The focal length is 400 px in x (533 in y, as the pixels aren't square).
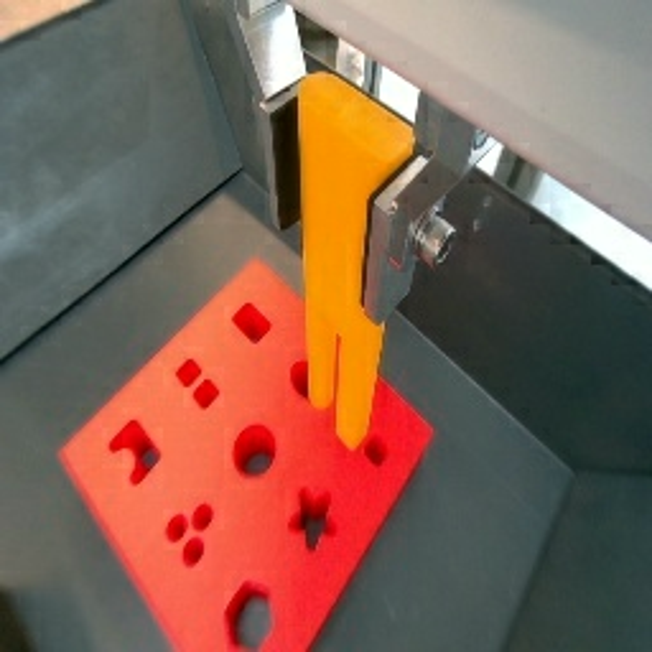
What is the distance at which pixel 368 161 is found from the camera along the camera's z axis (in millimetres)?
111

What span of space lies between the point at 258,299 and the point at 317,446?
13.4 centimetres

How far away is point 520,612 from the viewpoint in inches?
13.28

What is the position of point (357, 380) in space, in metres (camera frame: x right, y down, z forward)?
(0.018, 0.019, 0.182)

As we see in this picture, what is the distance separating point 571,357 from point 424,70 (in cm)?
35.0

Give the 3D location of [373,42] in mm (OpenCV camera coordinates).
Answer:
(11, -44, 81)

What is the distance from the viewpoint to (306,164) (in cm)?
13.3

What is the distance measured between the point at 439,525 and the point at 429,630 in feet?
0.219

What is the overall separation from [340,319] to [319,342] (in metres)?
0.025

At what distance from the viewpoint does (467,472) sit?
15.37 inches

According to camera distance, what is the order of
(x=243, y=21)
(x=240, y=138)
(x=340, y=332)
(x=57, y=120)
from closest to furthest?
(x=243, y=21)
(x=340, y=332)
(x=57, y=120)
(x=240, y=138)

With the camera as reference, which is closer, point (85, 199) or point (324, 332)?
point (324, 332)

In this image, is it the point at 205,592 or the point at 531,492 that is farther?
the point at 531,492

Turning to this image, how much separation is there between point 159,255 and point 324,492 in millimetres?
315

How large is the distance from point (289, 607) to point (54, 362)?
322 mm

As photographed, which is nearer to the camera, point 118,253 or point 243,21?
point 243,21

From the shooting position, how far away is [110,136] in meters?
0.478

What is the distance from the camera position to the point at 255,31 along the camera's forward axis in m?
0.117

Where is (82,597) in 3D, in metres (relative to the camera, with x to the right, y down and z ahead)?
(-0.199, 0.172, 0.332)

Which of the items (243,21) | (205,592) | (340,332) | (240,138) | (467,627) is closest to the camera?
(243,21)

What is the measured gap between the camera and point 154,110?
503 mm

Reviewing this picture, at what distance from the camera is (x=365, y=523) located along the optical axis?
31.7 cm

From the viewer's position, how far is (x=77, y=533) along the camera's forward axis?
0.353 meters
